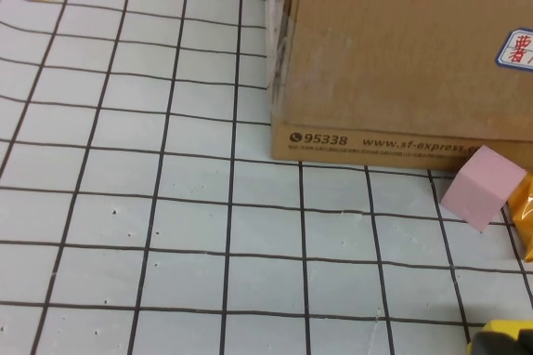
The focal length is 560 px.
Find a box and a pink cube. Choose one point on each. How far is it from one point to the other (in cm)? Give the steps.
Box: pixel (383, 83), depth ≈ 34.0 cm
Pink cube: pixel (486, 181), depth ≈ 36.6 cm
Difference across the image ≈ 9.1 cm
Depth difference = 36.6 − 34.0 = 2.6 cm
Distance = √(difference across the image² + depth difference²) = √(9.1² + 2.6²) = 9.5 cm
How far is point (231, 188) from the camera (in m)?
0.381
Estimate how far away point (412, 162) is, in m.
0.405
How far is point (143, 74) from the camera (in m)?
0.437
